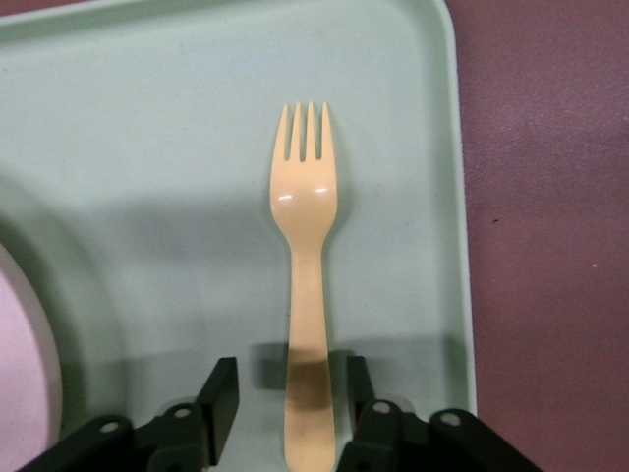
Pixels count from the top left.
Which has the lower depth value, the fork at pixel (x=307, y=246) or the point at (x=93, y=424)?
The point at (x=93, y=424).
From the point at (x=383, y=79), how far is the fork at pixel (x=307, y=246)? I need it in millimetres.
Approximately 69 mm.
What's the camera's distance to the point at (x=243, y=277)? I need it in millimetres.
Approximately 158 mm.
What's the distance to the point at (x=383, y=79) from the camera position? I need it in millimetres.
Approximately 140 mm.
